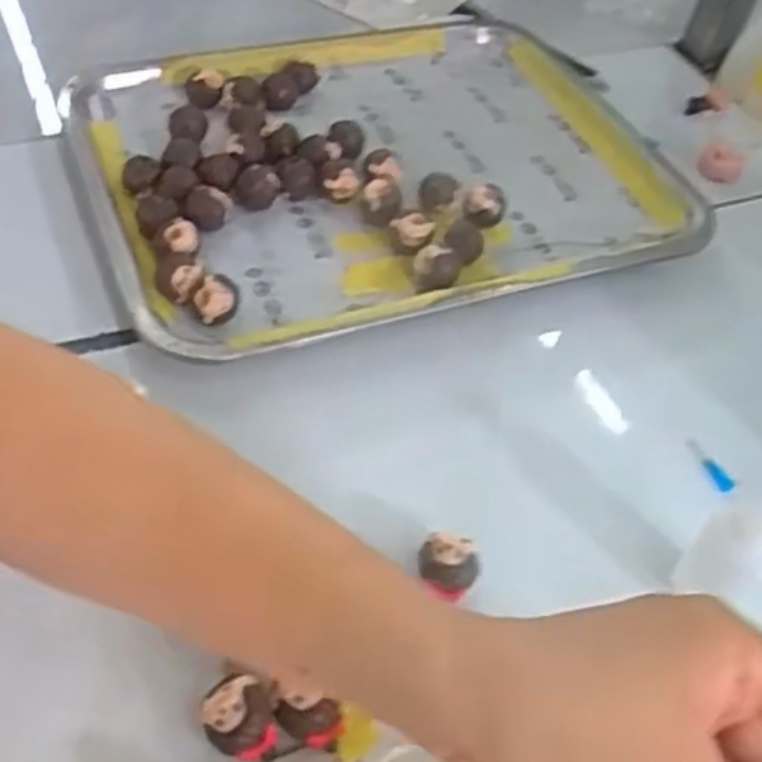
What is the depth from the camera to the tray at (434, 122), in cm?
60.1
